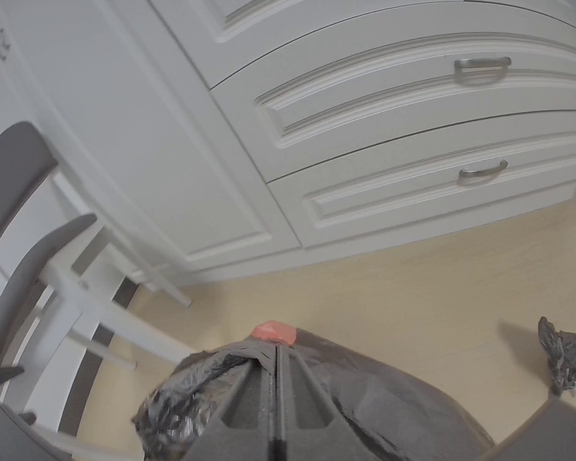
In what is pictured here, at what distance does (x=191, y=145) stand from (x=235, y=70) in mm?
150

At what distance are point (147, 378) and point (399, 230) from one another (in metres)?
0.839

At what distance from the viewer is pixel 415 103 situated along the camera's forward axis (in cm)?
24.3

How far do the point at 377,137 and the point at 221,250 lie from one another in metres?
0.436

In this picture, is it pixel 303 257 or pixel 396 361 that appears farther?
pixel 303 257

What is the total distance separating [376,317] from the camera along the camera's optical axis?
362mm

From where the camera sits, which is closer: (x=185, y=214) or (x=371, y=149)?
(x=371, y=149)

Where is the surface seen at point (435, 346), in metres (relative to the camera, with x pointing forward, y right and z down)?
(0.273, 0.260, 0.193)

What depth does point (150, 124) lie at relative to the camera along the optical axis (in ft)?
0.965

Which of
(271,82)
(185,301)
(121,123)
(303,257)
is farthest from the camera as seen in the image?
(185,301)

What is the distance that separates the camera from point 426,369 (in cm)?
25.3

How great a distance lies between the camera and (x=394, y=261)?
1.418ft

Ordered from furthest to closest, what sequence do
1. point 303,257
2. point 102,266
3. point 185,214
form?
point 102,266, point 303,257, point 185,214

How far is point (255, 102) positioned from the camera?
270mm

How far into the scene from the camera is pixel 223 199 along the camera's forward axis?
0.400 meters

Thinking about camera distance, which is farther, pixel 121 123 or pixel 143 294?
pixel 143 294

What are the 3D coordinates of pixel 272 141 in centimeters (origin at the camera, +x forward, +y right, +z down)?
(31.2, -2.3, -14.3)

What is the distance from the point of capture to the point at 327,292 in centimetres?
45.4

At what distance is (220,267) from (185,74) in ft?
1.622

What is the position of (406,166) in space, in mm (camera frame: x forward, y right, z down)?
(315, 203, -111)

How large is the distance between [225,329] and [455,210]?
62.6cm

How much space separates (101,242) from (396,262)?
0.741m

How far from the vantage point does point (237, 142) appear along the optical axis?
1.040ft
